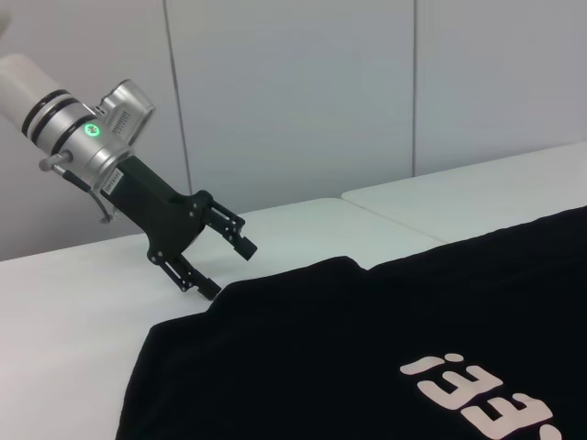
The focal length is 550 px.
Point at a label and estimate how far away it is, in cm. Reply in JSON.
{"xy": [115, 178], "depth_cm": 51.8}
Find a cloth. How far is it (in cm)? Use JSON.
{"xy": [453, 341], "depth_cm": 44.7}
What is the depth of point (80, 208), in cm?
83.8
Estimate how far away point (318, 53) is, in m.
0.887
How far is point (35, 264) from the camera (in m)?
0.686
